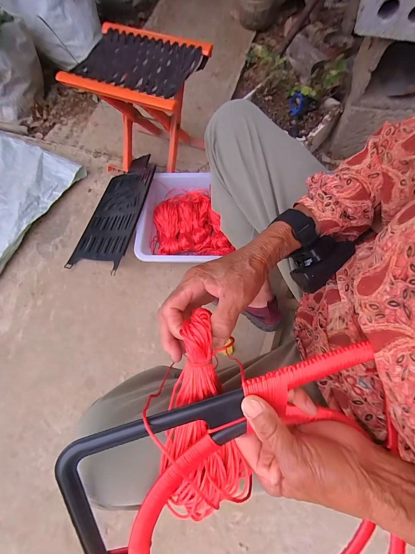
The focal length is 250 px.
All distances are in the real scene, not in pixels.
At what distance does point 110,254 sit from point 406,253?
693 millimetres

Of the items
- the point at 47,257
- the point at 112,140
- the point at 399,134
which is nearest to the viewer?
the point at 399,134

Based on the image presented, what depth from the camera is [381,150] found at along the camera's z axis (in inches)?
10.30

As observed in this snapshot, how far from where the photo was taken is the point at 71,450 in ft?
0.637

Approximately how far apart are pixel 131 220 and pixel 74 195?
0.322 m

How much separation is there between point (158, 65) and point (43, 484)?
1.092 meters

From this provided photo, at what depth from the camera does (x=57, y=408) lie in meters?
0.649

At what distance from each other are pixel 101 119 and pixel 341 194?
118.3 centimetres

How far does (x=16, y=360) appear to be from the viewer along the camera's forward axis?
0.689 m

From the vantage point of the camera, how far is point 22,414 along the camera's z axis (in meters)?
0.638

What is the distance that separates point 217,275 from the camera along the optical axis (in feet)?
0.799

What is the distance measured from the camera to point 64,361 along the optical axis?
2.275 feet

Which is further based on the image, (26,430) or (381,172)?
(26,430)

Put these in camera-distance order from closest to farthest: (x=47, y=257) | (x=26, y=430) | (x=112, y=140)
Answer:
(x=26, y=430), (x=47, y=257), (x=112, y=140)

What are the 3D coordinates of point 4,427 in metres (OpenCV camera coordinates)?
(-0.522, 0.385, 0.630)

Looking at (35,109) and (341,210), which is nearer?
(341,210)

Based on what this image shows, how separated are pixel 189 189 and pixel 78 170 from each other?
42.8 centimetres

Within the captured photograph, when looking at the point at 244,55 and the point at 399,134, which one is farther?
the point at 244,55

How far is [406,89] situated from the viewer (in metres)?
0.686

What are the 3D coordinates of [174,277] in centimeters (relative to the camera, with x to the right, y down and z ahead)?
(-10.4, 0.2, 77.2)

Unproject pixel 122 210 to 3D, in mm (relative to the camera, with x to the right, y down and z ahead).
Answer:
(-277, -216, 800)

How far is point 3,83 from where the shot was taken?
0.976m

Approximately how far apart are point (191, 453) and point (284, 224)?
23.9 centimetres
